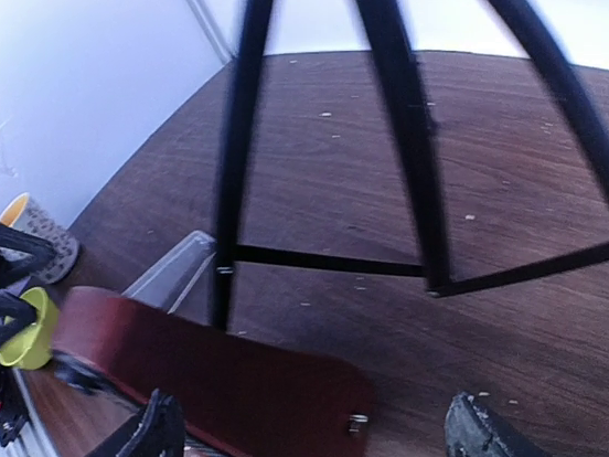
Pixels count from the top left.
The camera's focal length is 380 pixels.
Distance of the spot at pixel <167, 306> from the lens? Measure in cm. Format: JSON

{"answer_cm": 37}

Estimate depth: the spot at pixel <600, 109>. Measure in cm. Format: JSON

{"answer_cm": 31}

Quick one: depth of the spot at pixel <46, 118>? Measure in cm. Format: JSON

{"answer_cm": 54}

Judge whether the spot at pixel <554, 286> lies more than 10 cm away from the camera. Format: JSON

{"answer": true}

